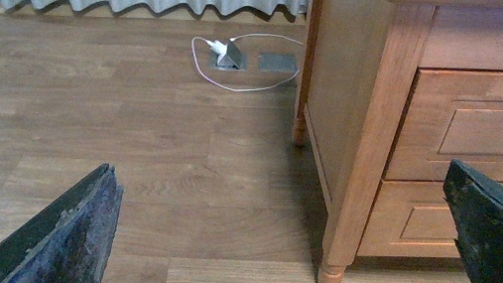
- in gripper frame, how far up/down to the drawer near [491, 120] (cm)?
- Move the gripper 16.2 cm down.
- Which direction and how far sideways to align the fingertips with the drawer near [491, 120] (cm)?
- Estimate: 26.1 cm to the right.
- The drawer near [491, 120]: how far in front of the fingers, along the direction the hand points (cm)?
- About 27.5 cm along the axis.
